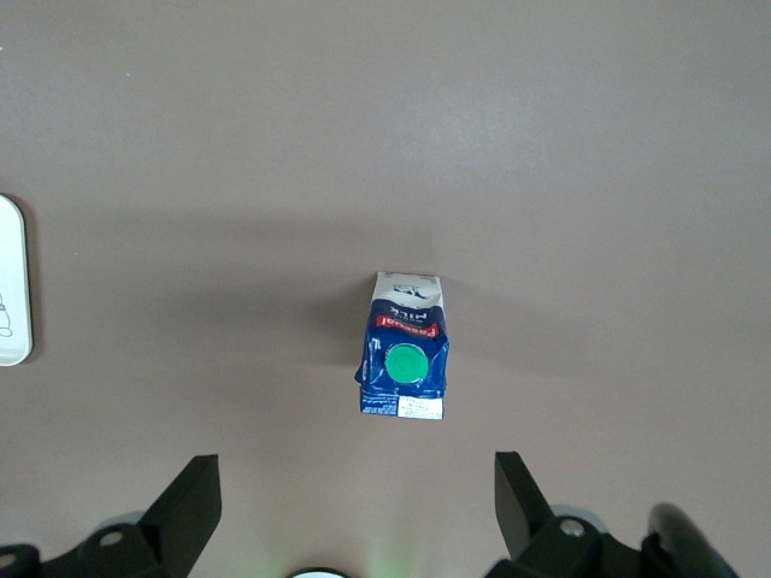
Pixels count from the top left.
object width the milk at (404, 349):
0.070 m
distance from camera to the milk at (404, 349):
0.380 m
